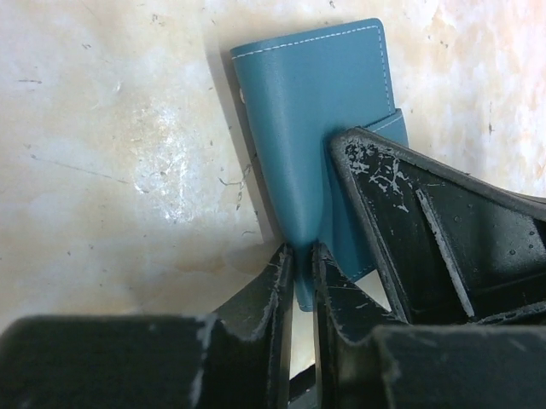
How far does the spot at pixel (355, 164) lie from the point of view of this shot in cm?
approx. 14.0 cm
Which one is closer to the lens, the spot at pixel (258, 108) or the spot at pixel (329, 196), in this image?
the spot at pixel (258, 108)
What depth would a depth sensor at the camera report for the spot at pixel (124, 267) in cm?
approx. 11.8 cm
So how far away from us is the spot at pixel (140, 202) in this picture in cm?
approx. 11.9 cm
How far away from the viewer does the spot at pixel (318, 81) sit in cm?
approx. 13.7 cm
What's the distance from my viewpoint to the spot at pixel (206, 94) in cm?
approx. 12.7 cm
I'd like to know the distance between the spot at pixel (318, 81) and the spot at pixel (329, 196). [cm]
approx. 4.5 cm
